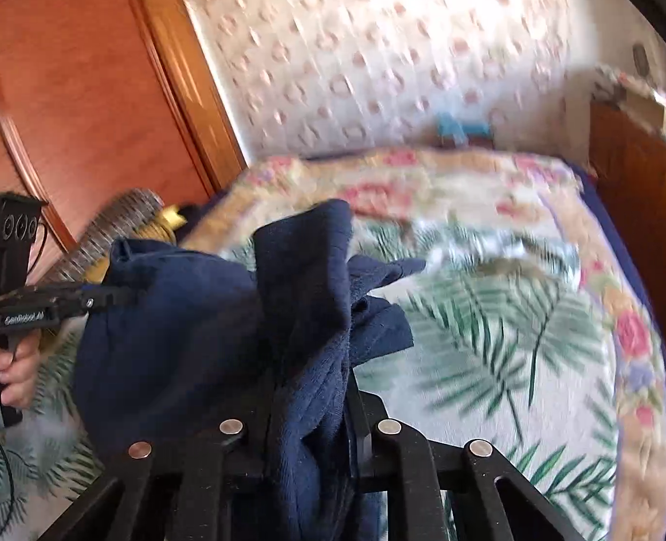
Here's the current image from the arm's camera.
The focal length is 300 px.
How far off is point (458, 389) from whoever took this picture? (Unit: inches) 5.4 in
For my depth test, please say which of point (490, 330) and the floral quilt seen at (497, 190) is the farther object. The floral quilt seen at (497, 190)
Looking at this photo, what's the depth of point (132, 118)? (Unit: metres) 0.825 m
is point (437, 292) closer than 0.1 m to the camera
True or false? False
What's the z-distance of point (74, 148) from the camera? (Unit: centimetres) 63.7 cm
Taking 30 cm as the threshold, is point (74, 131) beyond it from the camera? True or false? True
